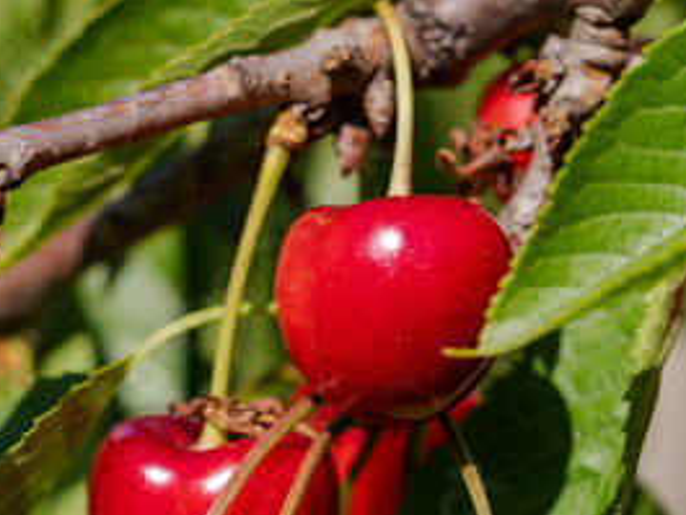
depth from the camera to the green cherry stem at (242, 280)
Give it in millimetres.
The camera is 178 millimetres from the green cherry stem at (242, 280).
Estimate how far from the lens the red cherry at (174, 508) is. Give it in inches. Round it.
Depth: 7 inches.
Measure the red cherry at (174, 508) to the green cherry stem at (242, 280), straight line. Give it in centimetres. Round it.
2 centimetres
